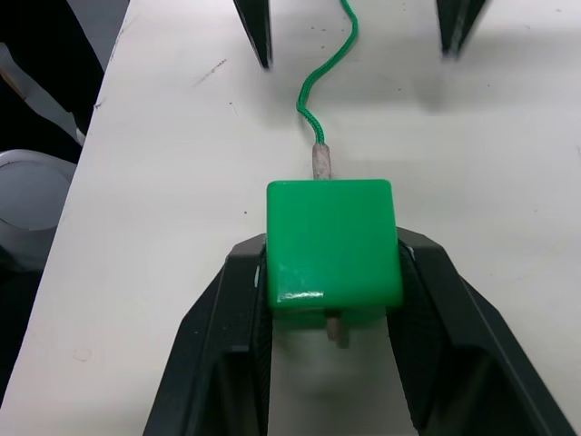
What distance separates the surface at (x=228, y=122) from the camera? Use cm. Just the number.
13.0
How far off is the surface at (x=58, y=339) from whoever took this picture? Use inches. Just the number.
3.8
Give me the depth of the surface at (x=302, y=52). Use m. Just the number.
0.144
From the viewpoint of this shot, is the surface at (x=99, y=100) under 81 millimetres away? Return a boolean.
False
